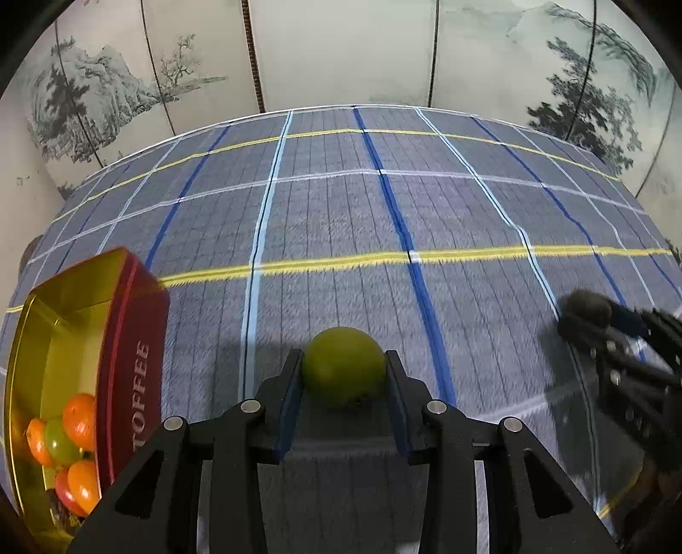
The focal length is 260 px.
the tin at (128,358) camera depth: 10 cm
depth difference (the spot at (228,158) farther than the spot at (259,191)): 5 cm
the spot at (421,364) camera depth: 13 cm
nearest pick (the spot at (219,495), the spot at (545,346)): the spot at (219,495)
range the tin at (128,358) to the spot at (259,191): 18 cm
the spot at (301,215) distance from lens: 20 cm
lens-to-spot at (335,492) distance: 9 cm
